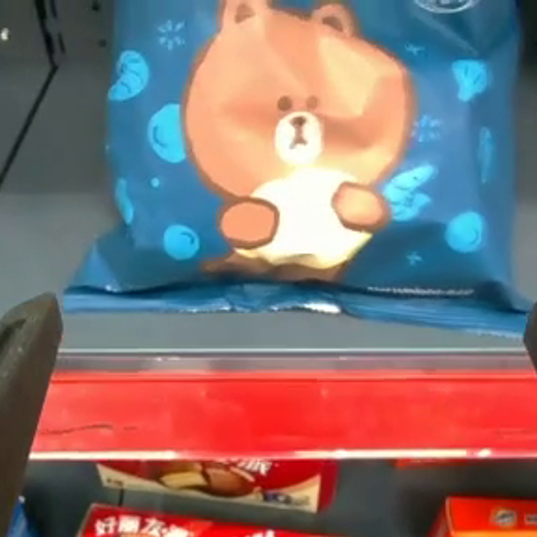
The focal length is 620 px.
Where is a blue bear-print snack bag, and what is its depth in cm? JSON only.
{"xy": [314, 112], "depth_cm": 19.4}
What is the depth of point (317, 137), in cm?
19.6
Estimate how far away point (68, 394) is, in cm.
23.5
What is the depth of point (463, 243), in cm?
21.6
